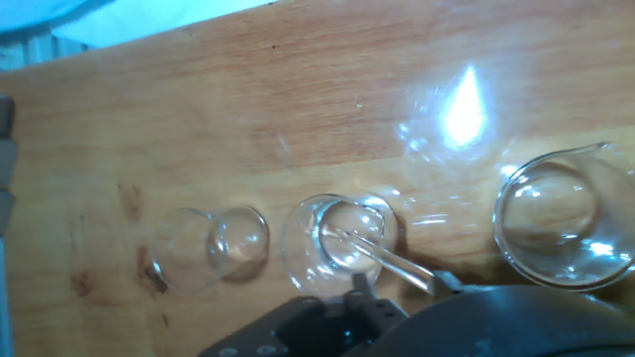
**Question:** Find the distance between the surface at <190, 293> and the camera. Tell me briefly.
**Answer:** The z-distance from the camera to the surface at <190, 293> is 482 millimeters.

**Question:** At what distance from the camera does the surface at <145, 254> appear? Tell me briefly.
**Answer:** From the lens, the surface at <145, 254> is about 499 millimeters away.

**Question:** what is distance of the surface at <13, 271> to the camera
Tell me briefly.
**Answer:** The z-distance from the camera to the surface at <13, 271> is 560 millimeters.

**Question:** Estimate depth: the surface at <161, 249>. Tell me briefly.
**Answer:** Seen from the camera, the surface at <161, 249> lies at a depth of 492 millimeters.

